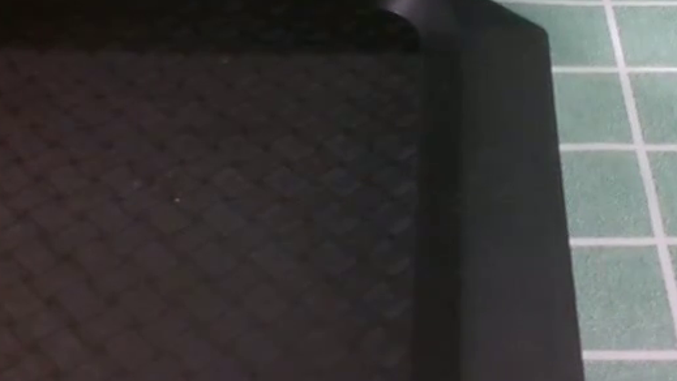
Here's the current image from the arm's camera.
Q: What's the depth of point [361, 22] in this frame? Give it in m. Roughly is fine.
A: That's 0.38 meters.
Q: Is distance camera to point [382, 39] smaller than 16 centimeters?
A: no
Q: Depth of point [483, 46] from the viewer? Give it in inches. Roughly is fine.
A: Close to 13 inches.
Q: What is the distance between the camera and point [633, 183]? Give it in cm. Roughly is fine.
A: Depth: 33 centimeters.
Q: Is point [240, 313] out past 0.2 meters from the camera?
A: yes
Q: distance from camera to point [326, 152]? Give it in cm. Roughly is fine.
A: That's 34 centimeters.
